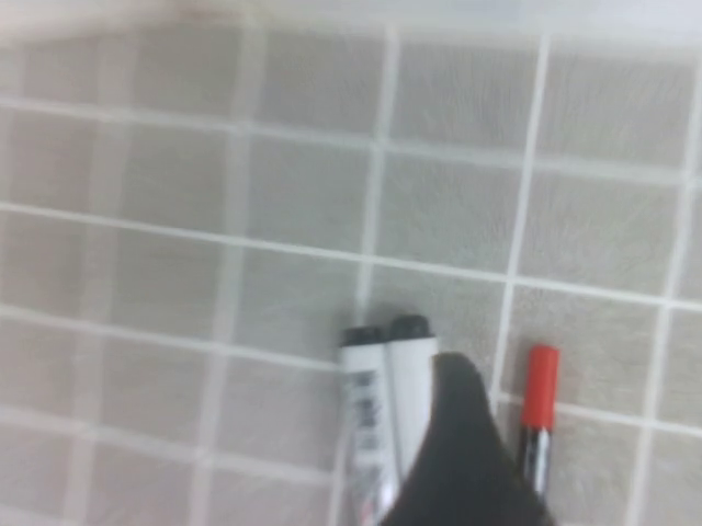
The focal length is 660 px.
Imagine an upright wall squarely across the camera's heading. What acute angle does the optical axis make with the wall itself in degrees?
About 10°.
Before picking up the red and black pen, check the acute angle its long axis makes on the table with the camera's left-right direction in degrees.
About 86°.
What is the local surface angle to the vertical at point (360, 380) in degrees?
About 40°.
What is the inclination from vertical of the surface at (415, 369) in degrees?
About 84°.
